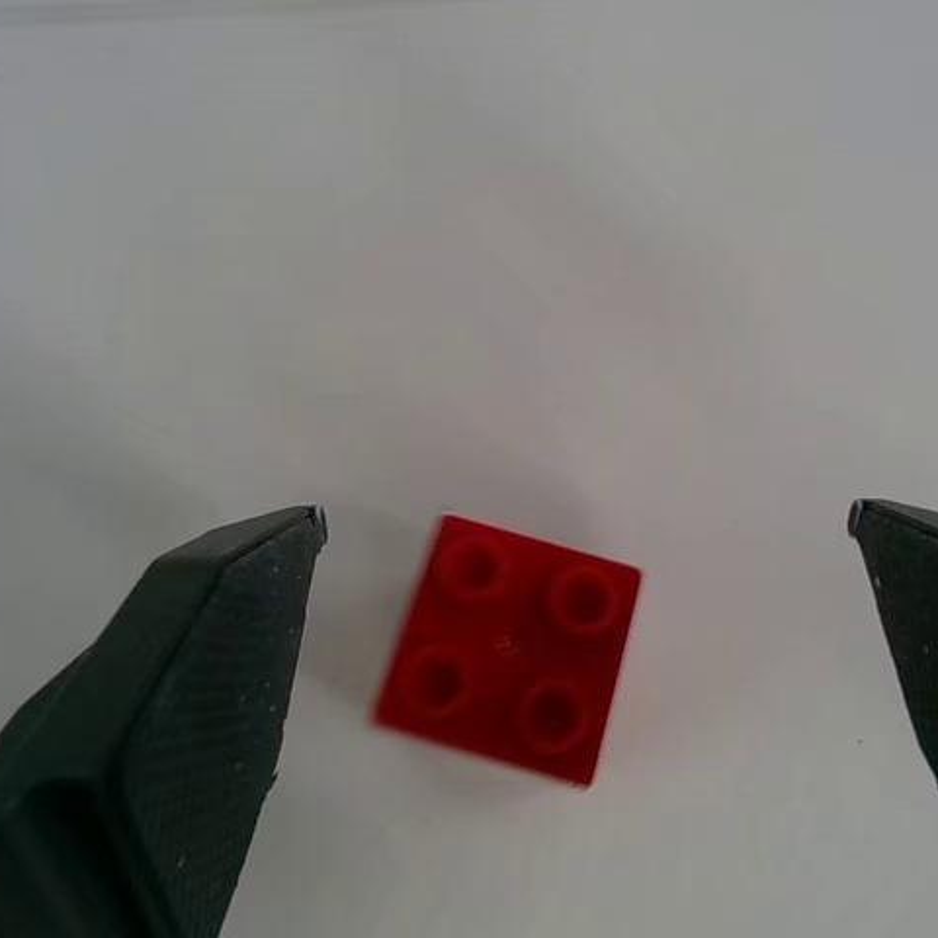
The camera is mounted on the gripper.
The picture puts the red cube at a depth of 11 cm.
The red cube has a width of 3 cm.
